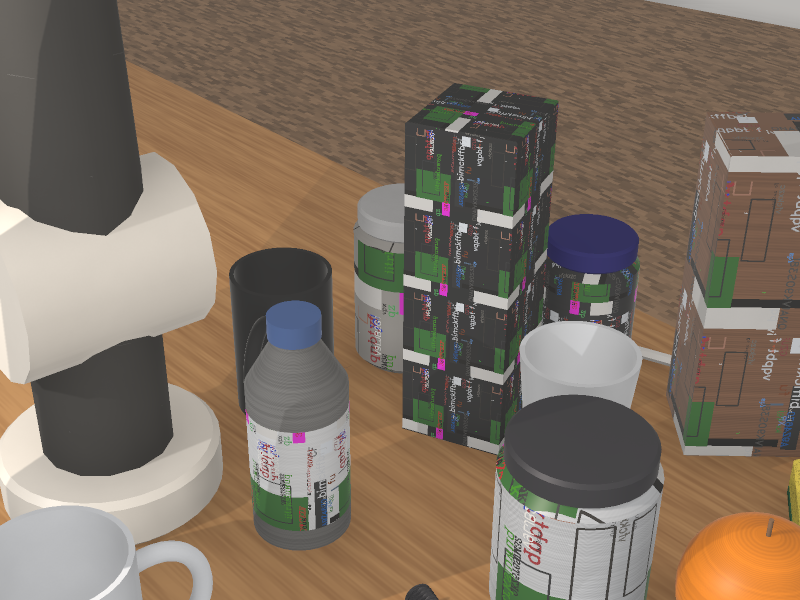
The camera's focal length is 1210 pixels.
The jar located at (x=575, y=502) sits 58 centimeters from the camera.
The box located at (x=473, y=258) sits 72 centimeters from the camera.
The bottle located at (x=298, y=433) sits 66 centimeters from the camera.
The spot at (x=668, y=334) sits 91 centimeters from the camera.
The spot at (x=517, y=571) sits 62 centimeters from the camera.
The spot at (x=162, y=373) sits 71 centimeters from the camera.
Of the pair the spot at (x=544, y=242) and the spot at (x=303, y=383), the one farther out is the spot at (x=544, y=242).
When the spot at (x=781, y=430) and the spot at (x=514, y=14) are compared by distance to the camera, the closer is the spot at (x=781, y=430).
